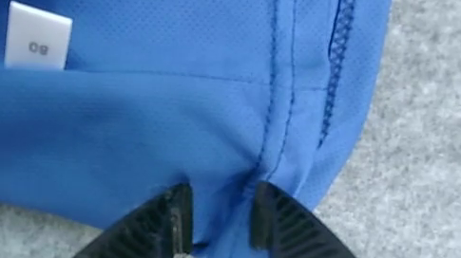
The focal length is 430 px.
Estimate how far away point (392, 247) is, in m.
0.135
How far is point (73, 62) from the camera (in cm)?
11.4
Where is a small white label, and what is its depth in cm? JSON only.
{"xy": [38, 36], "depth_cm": 11.4}
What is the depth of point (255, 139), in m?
0.117
